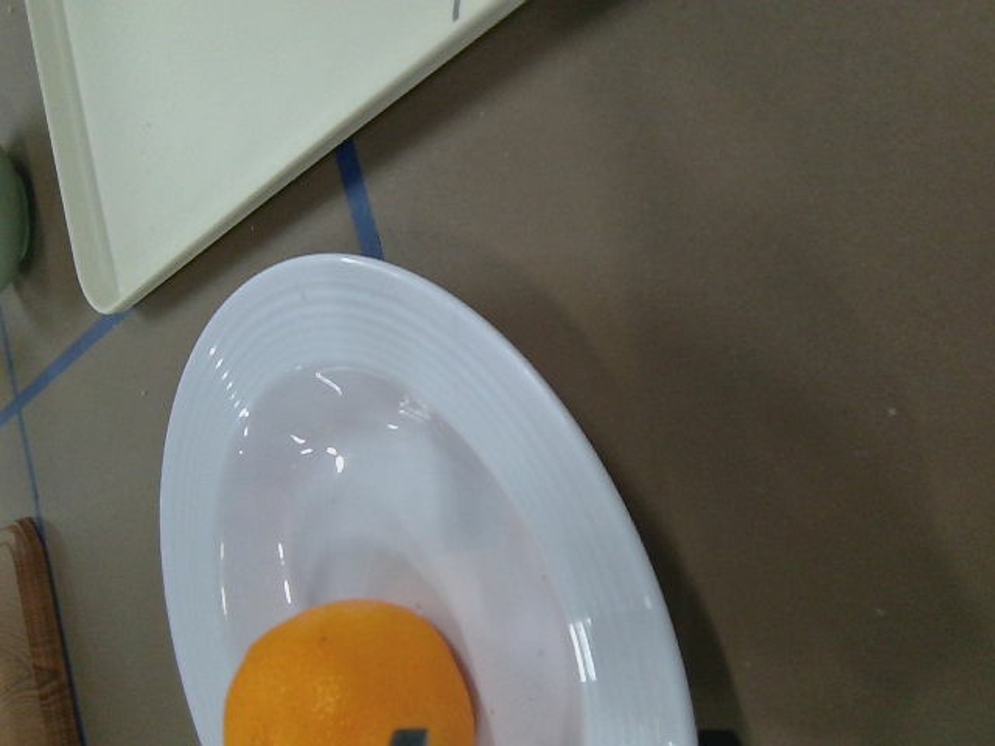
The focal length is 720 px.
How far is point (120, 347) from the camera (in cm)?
37.6
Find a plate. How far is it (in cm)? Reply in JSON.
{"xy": [367, 446], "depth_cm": 23.0}
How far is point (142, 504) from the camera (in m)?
0.376
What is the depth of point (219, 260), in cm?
29.7
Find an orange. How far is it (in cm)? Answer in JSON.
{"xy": [350, 672], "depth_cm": 19.0}
